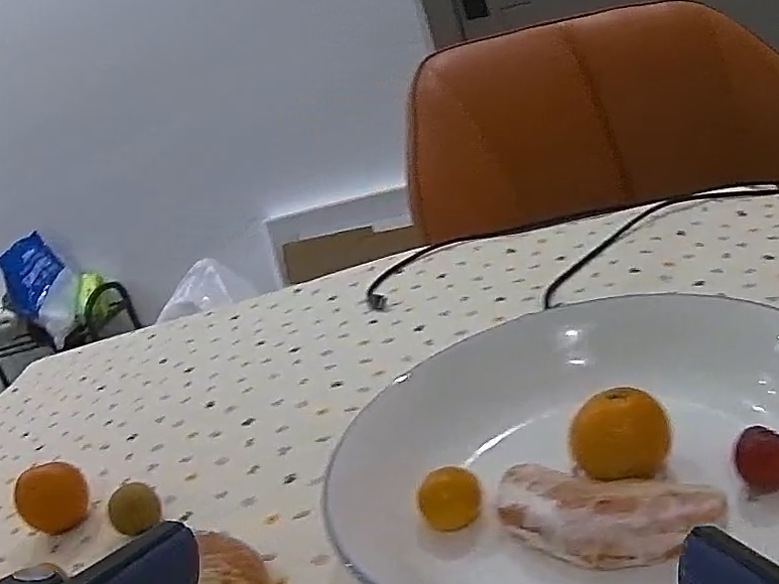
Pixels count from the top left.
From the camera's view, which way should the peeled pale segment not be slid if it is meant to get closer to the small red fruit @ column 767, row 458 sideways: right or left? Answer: left
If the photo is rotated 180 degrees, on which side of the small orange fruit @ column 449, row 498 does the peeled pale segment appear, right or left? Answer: left
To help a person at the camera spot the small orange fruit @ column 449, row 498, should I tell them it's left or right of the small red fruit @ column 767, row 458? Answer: left
